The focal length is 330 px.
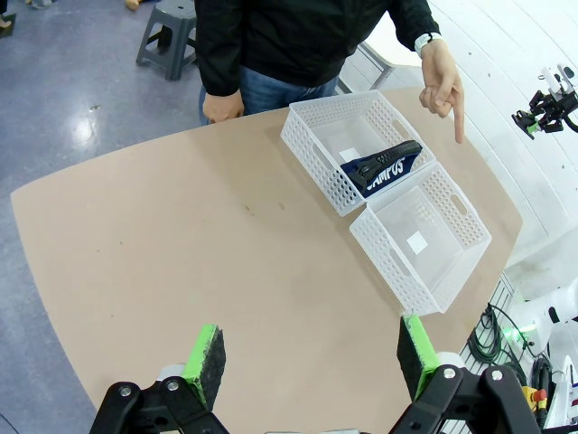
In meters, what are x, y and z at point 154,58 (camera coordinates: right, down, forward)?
(-0.799, -0.975, 1.680)

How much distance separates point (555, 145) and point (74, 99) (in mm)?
2708

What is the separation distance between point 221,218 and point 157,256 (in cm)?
10.9

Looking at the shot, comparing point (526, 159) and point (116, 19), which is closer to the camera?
point (526, 159)

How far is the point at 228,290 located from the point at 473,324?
0.503 metres

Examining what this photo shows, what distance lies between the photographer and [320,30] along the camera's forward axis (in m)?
0.551

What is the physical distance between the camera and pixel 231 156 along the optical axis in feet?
1.707

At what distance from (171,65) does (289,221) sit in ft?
5.380

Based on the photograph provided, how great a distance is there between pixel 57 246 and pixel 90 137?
1.324m

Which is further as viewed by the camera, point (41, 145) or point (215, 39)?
point (41, 145)

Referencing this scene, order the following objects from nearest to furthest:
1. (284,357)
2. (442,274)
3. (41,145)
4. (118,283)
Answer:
(118,283) → (284,357) → (442,274) → (41,145)

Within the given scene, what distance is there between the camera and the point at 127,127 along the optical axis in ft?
4.918

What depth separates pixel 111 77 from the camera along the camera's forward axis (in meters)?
1.600

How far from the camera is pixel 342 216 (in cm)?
55.4

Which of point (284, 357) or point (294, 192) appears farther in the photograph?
point (294, 192)

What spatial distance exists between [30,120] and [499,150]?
267.9 cm

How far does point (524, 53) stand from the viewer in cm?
131.2

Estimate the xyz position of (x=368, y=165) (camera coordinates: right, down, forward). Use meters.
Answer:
(0.135, -0.093, 0.531)

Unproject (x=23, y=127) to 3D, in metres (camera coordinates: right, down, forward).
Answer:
(-1.349, -0.476, 1.228)

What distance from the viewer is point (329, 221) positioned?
0.540 meters

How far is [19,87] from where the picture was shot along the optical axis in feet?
4.258

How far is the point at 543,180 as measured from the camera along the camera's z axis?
152.8 centimetres

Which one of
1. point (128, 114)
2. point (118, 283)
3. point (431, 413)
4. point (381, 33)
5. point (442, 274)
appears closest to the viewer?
point (431, 413)
